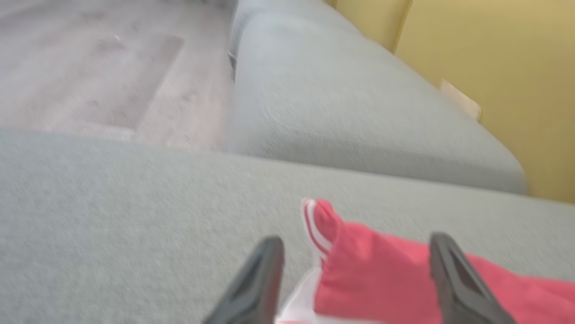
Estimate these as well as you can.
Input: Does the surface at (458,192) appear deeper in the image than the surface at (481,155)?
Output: No.
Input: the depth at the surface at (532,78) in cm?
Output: 79.4 centimeters.
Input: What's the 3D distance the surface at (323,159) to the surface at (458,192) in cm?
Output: 23.0 centimeters.
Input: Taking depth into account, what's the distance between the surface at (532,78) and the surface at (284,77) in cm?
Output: 55.3 centimeters.
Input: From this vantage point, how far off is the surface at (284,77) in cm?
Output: 76.2 centimeters.
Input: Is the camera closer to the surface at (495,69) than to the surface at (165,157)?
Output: No.
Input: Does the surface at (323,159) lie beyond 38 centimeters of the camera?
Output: Yes.
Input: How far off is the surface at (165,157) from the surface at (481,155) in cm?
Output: 55.8 centimeters.
